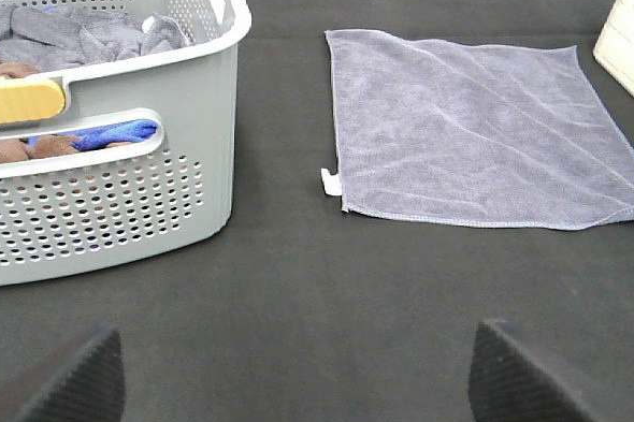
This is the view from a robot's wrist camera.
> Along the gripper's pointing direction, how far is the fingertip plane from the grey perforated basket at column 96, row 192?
~10 inches.
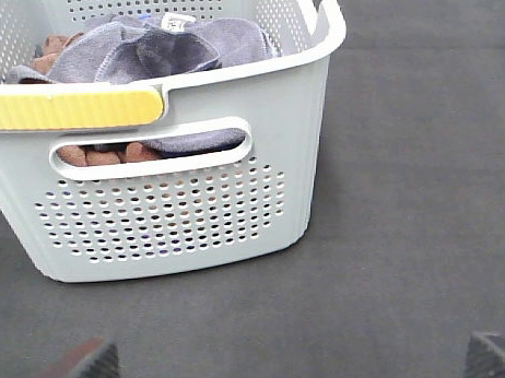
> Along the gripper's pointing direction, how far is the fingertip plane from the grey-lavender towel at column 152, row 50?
~16 inches.
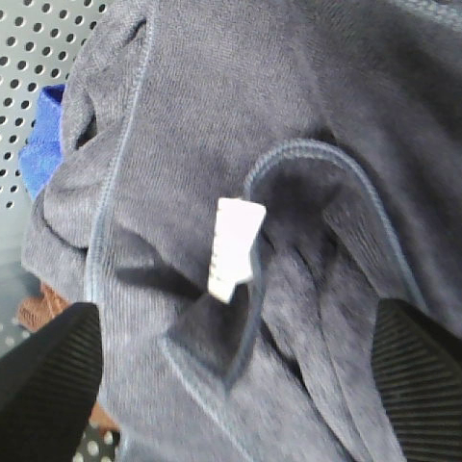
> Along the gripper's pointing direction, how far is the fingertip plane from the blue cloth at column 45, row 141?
~6 inches.
